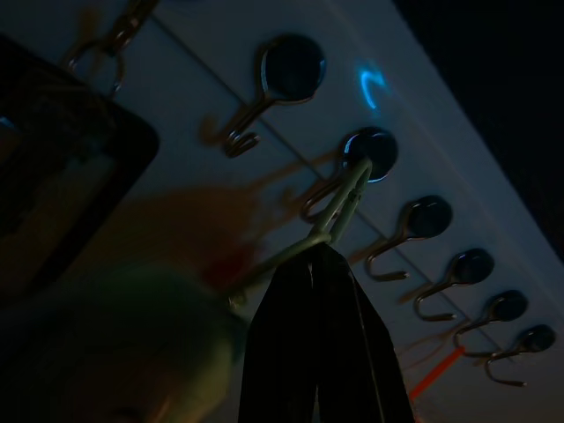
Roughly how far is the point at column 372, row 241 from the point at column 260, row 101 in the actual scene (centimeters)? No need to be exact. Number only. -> 8
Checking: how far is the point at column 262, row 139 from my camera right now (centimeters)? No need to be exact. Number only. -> 13
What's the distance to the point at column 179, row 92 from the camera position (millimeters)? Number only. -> 112
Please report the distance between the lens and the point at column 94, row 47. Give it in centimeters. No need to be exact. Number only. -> 10
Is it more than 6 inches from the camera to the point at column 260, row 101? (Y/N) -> N
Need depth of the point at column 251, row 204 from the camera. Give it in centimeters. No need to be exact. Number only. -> 14
